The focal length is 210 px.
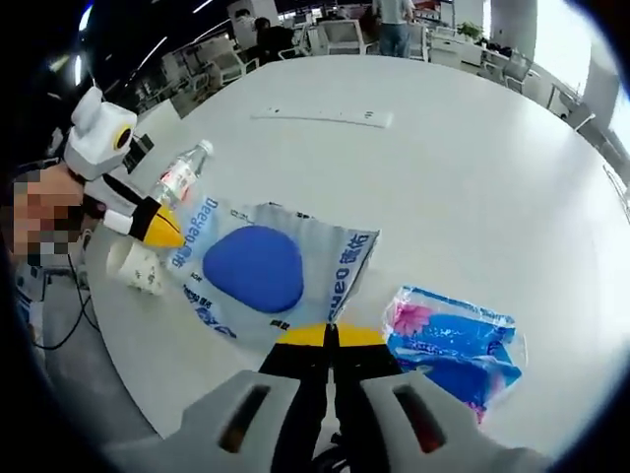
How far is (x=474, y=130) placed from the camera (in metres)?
0.271

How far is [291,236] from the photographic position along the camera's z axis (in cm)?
18.4

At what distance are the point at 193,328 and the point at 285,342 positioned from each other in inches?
6.50

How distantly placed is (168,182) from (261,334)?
264 mm

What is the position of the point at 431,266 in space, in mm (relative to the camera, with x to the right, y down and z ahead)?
(98, 34, 173)

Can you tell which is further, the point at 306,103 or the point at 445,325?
the point at 306,103

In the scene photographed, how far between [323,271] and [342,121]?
275 millimetres

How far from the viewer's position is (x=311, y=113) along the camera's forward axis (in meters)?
0.351

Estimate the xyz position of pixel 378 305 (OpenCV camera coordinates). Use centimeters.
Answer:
(4.4, 6.5, 16.4)

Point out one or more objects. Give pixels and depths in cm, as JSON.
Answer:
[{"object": "blue tissue pack", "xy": [453, 340], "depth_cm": 12.2}]

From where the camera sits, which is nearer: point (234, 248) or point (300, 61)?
point (234, 248)

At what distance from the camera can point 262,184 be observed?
0.264m

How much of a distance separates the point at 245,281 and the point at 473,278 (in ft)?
0.692

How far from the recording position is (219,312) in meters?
0.160

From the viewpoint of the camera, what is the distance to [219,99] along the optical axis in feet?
1.902

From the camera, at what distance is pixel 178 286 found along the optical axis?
0.665 ft

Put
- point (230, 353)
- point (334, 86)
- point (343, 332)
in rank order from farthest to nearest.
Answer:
point (334, 86)
point (230, 353)
point (343, 332)

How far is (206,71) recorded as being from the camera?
2.863 m
